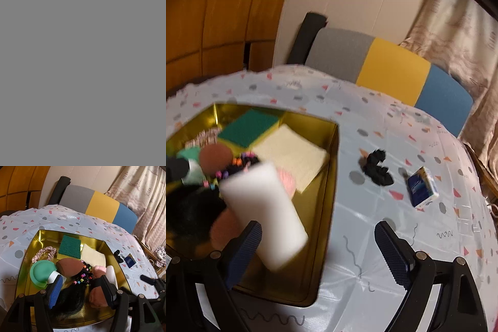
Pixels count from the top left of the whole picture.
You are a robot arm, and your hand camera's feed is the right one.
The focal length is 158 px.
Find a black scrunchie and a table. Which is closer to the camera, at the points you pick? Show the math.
Black scrunchie: pixel (377, 168), depth ≈ 27.6 cm
Table: pixel (370, 229), depth ≈ 20.8 cm
Compare the depths: 20.8 < 27.6
Closer to the camera: table
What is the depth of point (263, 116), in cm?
26.3
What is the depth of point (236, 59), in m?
0.795
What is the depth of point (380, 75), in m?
0.723
